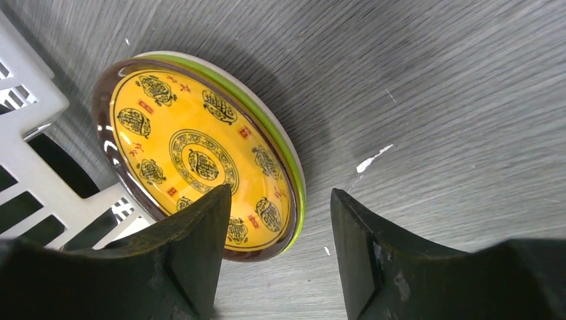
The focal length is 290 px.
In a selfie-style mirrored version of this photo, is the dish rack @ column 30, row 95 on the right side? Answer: Yes
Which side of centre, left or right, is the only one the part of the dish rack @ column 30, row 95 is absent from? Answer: Right
